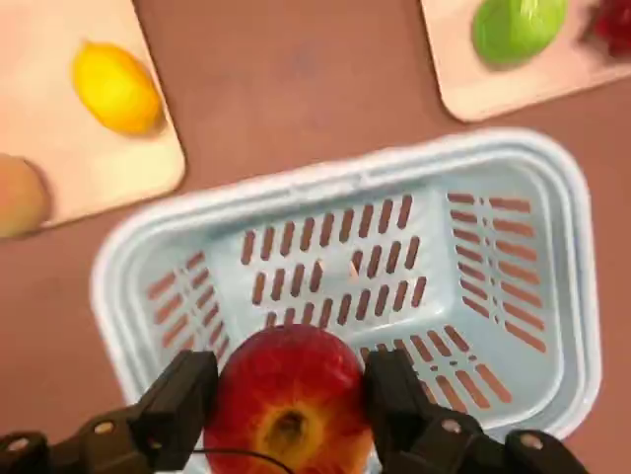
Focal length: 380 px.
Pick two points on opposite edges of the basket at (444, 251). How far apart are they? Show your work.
Real size: about 32.5 cm
Edges: (92, 296), (594, 280)
Size in the image = sqrt((594 - 92)^2 + (296 - 280)^2) = 502 px
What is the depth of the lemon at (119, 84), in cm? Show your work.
Real size: about 6.1 cm
Edges: (91, 113), (140, 64)
Size in the image = sqrt((140 - 91)^2 + (113 - 64)^2) = 69 px
Distance from the camera = focal length * real size / size in the image = 380 * 6.1 / 69 = 33.6 cm
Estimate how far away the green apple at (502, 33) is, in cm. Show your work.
Real size: about 7.5 cm
Edges: (472, 33), (557, 33)
Size in the image = 557 - 472 = 85 px
Distance from the camera = focal length * real size / size in the image = 380 * 7.5 / 85 = 33.5 cm
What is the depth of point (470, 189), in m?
0.346
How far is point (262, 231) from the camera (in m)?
0.410
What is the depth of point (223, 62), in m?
0.378
